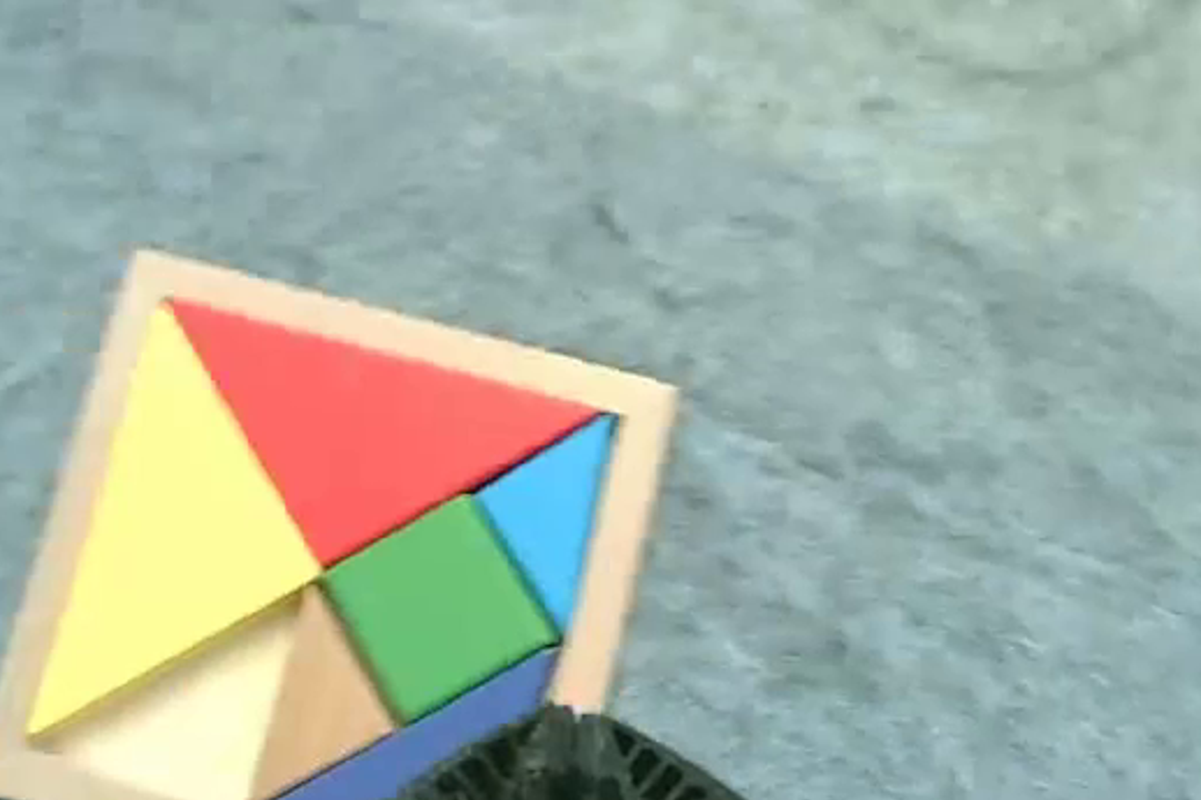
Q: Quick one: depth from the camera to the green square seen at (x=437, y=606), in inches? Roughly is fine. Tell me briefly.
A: Roughly 8 inches.
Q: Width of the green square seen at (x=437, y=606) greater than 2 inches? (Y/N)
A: N
